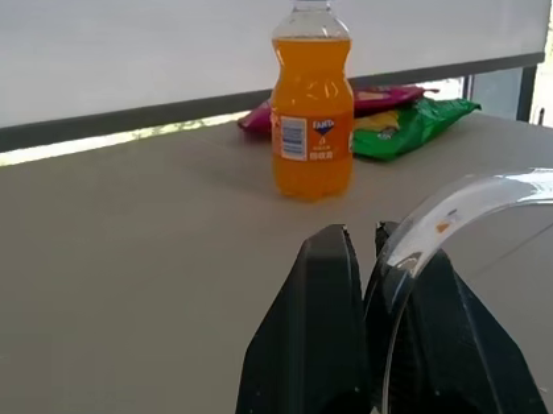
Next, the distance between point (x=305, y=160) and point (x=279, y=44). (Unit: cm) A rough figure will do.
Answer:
9 centimeters
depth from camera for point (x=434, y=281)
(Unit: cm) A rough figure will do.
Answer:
7 centimeters
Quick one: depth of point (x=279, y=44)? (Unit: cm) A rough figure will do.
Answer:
37 centimeters
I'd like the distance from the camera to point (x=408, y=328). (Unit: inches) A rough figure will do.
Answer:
3 inches
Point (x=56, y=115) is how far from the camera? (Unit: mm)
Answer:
636 millimeters
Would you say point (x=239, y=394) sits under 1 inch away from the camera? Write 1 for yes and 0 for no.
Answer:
0
